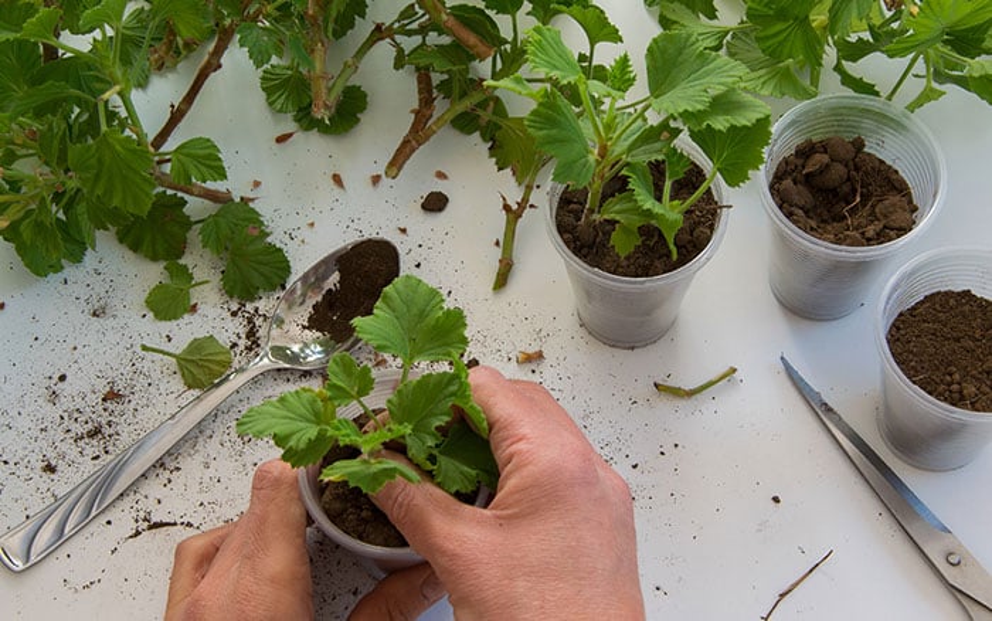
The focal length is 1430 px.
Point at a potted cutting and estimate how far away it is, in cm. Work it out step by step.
Pixel: (637, 168)
Opposite edges: (600, 12), (637, 346)
Span in pixels = √((637 - 600)² + (346 - 12)²) = 336 px
True span ≈ 12.4 cm
Depth = focal length · true span / span in pixels = 1430 · 12.4 / 336 = 52.8 cm
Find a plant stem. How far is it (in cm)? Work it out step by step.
Pixel: (196, 84)
Opposite edges: (155, 149), (234, 23)
Span in pixels = √((234 - 155)² + (149 - 23)²) = 149 px
True span ≈ 6.5 cm
Depth = focal length · true span / span in pixels = 1430 · 6.5 / 149 = 62.4 cm
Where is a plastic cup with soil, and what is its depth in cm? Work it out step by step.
Pixel: (843, 197)
Opposite edges: (801, 314), (883, 101)
Span in pixels = √((883 - 801)² + (314 - 101)²) = 228 px
True span ≈ 9.4 cm
Depth = focal length · true span / span in pixels = 1430 · 9.4 / 228 = 59.0 cm
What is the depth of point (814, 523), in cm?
56.7
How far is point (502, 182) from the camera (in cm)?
63.4
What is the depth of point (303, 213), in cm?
63.2
